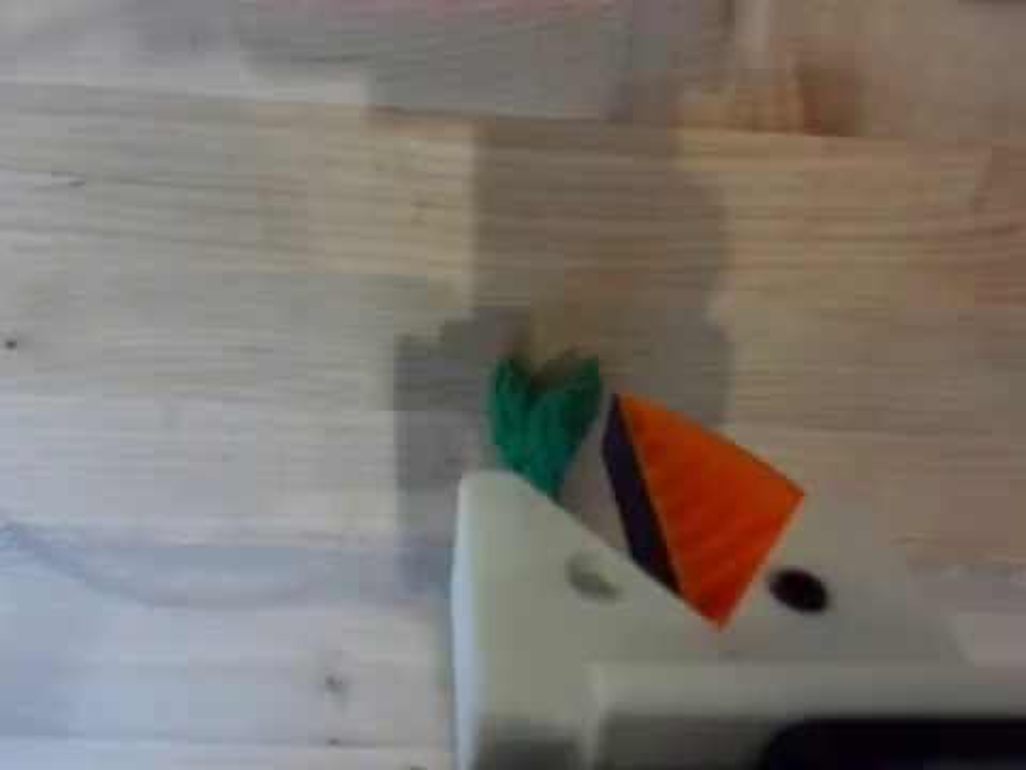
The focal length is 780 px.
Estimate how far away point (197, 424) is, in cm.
25.4
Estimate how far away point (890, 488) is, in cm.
26.7
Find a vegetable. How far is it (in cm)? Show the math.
Pixel: (539, 420)
Edges: (490, 429), (588, 429)
Span in pixels = 588 - 490 = 98 px
Actual span ≈ 3.0 cm
Distance from the camera = focal length · actual span / span in pixels = 780 · 3.0 / 98 = 23.9 cm
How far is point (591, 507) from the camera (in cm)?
26.3
